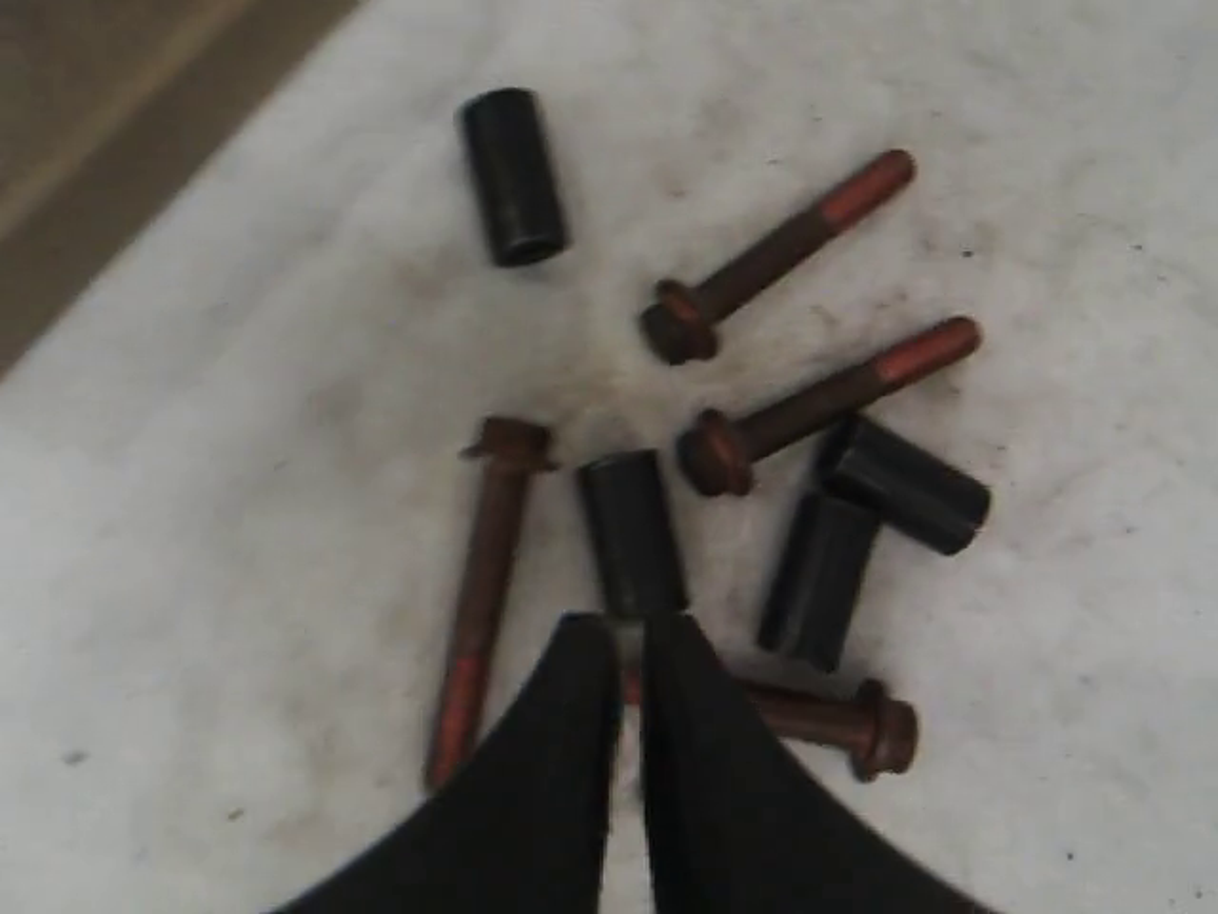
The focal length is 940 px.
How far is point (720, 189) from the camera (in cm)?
21.5
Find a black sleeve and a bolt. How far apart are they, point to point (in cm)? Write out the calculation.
Black sleeve: pixel (632, 536), depth ≈ 18.7 cm
Bolt: pixel (488, 591), depth ≈ 18.6 cm
Offset across the image ≈ 3.1 cm
Depth offset = 18.7 − 18.6 = 0.1 cm
Distance = √(offset across the image² + depth offset²) = √(3.1² + 0.1²) = 3.1 cm
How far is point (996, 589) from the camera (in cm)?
21.1
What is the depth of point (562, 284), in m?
0.207
